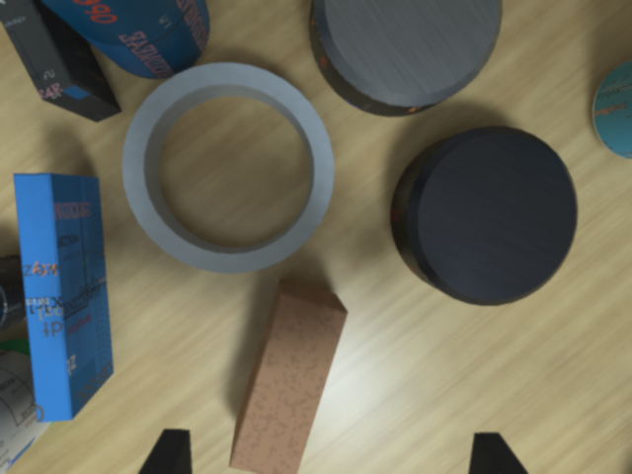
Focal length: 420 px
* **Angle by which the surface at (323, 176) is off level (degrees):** 0
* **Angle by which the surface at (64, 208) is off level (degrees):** 90
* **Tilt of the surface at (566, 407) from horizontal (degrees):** 0
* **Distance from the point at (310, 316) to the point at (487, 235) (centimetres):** 8.9
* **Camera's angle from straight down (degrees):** 8
